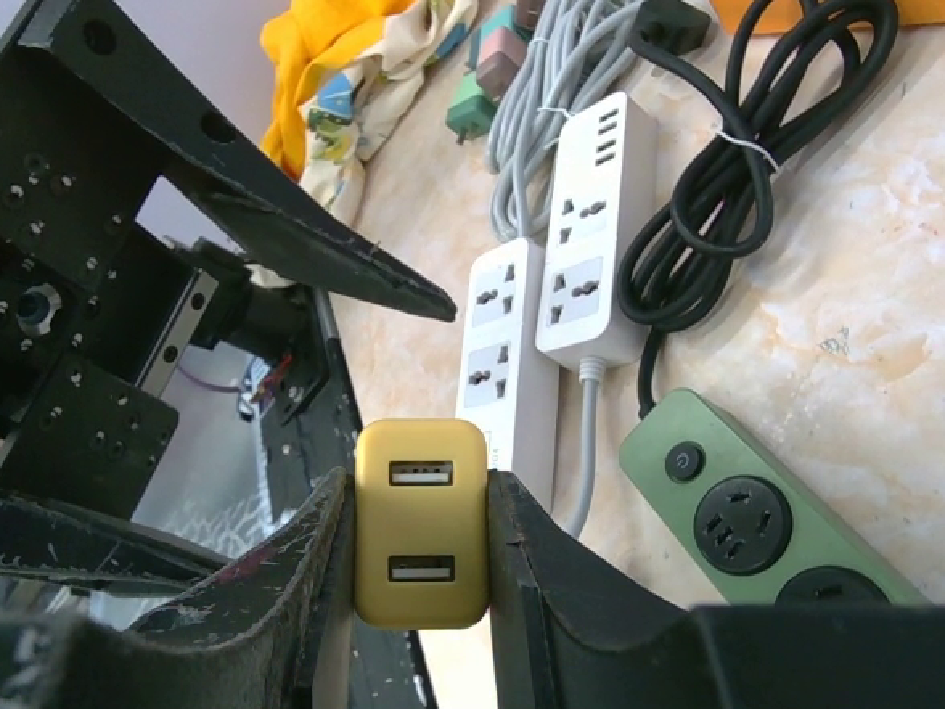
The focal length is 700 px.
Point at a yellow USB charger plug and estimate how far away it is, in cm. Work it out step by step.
Location: (420, 524)
Edges: (421, 418), (421, 629)
Apparent span = 629 - 418 = 211 px
Actual span ≈ 3.9 cm
Distance from the camera = focal length * actual span / apparent span = 700 * 3.9 / 211 = 12.9 cm
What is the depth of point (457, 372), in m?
0.467
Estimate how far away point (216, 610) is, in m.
0.076
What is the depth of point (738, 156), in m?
0.309
